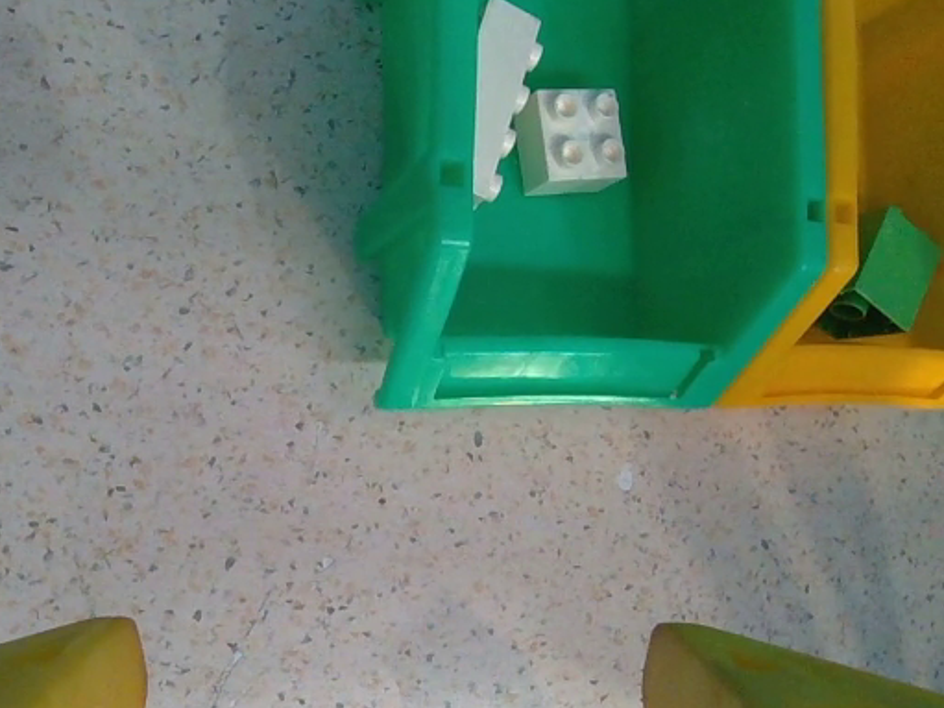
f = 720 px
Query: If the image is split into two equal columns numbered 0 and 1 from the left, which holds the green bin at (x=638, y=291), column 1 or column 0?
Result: Column 1
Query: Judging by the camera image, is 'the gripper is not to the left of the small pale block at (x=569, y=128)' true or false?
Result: False
